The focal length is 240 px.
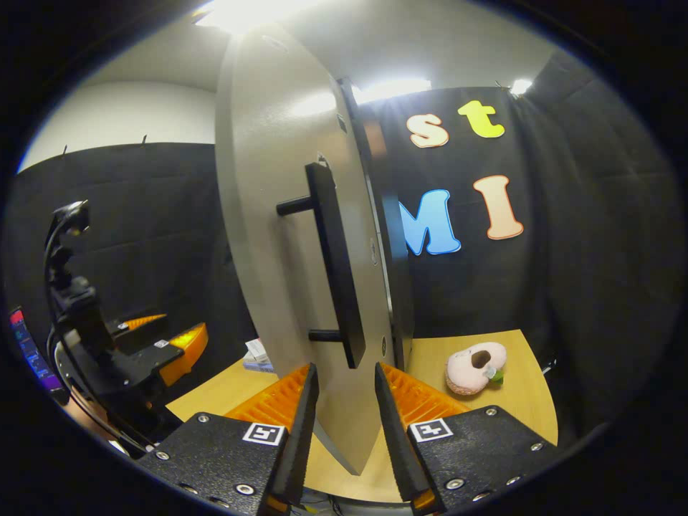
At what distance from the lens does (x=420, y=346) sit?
0.736 m

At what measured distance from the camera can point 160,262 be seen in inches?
25.13

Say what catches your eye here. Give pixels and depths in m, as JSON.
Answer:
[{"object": "pink plush toy", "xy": [475, 368], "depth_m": 0.454}]

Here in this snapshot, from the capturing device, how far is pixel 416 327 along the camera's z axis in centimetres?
90.7

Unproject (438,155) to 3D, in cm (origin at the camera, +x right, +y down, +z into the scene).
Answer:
(42.2, -51.7, 86.4)

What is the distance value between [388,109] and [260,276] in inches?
49.97

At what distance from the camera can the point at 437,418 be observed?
2.62 inches

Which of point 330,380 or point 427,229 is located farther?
point 427,229

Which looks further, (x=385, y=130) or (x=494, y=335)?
(x=385, y=130)

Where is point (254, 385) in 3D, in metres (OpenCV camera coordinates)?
(-0.303, 0.484, 0.617)

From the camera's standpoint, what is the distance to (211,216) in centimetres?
88.6

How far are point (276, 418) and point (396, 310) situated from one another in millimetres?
413

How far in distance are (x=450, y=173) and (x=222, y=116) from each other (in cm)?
96.7

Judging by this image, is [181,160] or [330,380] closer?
[330,380]

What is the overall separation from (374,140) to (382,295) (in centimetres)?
38.3

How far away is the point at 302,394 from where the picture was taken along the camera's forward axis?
9.6 centimetres

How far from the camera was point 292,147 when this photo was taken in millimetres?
165

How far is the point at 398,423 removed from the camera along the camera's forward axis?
2.70 inches
